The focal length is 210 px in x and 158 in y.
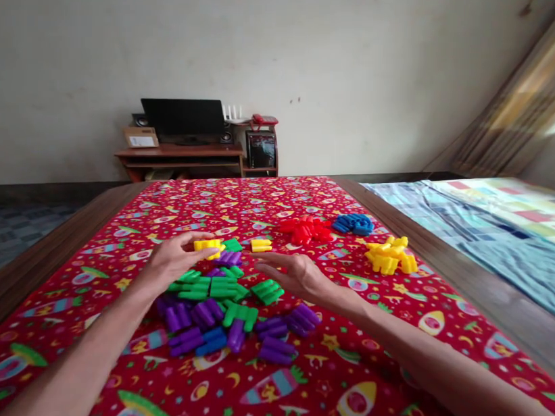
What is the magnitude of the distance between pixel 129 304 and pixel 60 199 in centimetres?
245.6

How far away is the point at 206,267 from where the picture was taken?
39.6 centimetres

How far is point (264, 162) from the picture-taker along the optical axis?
2.442 m

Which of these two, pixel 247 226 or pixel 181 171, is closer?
pixel 247 226

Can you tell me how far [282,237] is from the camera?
1.610 ft

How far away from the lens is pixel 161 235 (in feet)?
1.591

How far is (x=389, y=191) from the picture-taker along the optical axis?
139.7cm

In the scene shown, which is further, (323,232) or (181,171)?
(181,171)

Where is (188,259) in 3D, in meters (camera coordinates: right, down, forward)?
(-0.124, 0.096, 0.294)

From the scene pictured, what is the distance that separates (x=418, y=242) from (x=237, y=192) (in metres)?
0.542

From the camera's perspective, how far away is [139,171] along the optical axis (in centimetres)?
156.9

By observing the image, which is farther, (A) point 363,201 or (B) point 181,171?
(B) point 181,171

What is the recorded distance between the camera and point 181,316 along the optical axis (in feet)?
0.958

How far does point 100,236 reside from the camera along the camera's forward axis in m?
0.477

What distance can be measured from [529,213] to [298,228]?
160.0 cm

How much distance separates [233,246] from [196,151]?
1.418 m

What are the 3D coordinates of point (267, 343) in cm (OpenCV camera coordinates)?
(-1.2, 22.8, 26.5)

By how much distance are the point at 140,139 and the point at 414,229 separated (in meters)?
1.635

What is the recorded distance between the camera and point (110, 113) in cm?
143.3

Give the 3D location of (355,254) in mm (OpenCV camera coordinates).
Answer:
(165, 130, 448)

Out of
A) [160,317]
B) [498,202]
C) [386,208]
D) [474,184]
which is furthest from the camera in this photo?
[474,184]

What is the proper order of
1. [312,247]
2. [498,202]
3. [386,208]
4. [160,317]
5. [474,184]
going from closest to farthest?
[160,317] → [312,247] → [386,208] → [498,202] → [474,184]

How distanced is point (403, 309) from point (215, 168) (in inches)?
71.82
